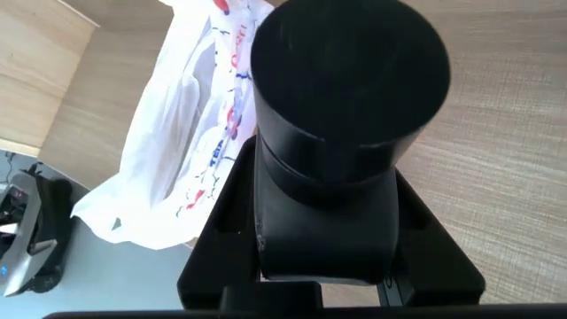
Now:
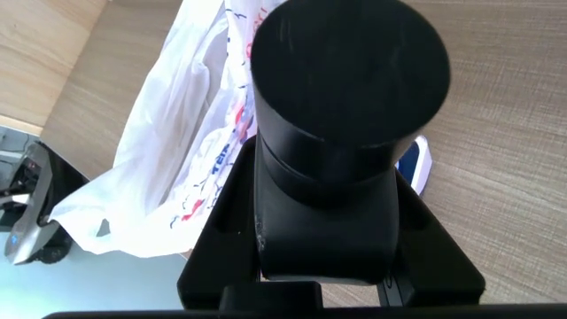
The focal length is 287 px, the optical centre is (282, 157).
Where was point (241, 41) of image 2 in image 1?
[227, 53]
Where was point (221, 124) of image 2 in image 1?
[214, 124]
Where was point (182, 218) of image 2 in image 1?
[187, 207]
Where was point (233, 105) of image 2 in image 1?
[224, 107]
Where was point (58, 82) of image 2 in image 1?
[53, 105]
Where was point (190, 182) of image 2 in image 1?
[191, 174]
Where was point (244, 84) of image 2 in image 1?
[231, 88]
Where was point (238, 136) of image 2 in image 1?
[230, 133]
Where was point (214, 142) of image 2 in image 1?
[210, 140]
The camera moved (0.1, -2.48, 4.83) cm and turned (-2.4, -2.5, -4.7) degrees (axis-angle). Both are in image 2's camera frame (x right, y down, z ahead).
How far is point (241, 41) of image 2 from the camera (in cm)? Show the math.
Match in image 1: (227, 53)
Lens distortion: small
Without the rotation = (227, 53) rotated by (2.4, 2.5, 4.7) degrees = (248, 36)
Parallax in x = 248 - 241 = 7 px, too small to triangulate
Depth by eye ≈ 26.7 cm
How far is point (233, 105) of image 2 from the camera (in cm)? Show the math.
Match in image 1: (224, 107)
Lens distortion: small
Without the rotation = (224, 107) rotated by (2.4, 2.5, 4.7) degrees = (241, 91)
Parallax in y = 91 - 105 = -14 px
Pixels from centre = 91 - 157 = -66 px
Depth = (focal length * move down - pixels from centre * move ahead) / parallax = (287 * (-2.48) - (-66) * 4.83) / (-14) = (-711.76 - (-318.78)) / (-14) = -392.98 / (-14) = 28.1 cm
